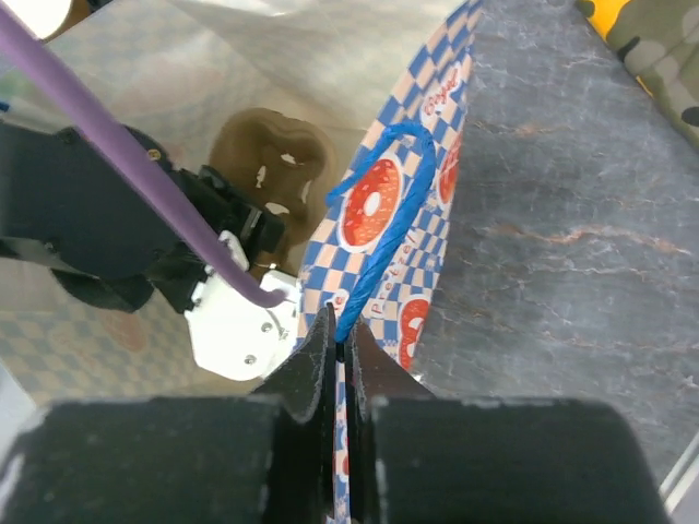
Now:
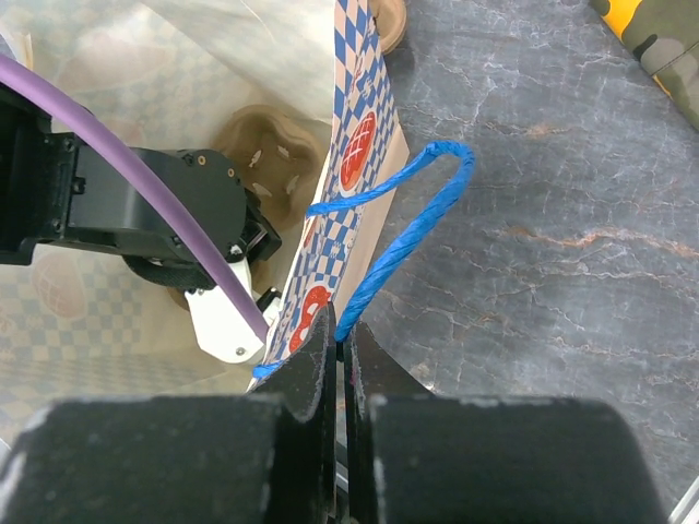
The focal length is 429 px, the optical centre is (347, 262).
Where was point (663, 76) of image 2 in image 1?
[645, 77]
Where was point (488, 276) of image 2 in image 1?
[478, 273]
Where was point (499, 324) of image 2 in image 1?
[489, 320]
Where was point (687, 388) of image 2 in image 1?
[668, 378]
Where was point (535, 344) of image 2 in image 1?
[524, 338]
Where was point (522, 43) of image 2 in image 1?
[510, 43]
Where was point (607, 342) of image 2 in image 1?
[593, 335]
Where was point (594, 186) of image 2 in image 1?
[580, 184]
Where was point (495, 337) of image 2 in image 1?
[485, 332]
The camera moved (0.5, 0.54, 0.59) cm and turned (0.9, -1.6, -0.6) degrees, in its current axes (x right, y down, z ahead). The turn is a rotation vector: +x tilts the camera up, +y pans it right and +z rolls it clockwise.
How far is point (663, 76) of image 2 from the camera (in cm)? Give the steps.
Same point in image 1: (645, 77)
Lens distortion: small
With the camera's turn undone = (645, 77) rotated by (-0.9, 1.6, 0.6) degrees = (663, 85)
Disparity in y = 85 - 76 = 9 px, too small to triangulate
Depth by eye ≈ 36.9 cm
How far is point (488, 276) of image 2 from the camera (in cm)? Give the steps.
Same point in image 1: (478, 273)
Lens distortion: small
With the camera's turn undone = (478, 273) rotated by (-0.9, 1.6, 0.6) degrees = (491, 281)
Disparity in y = 281 - 276 = 5 px, too small to triangulate
Depth by eye ≈ 41.2 cm
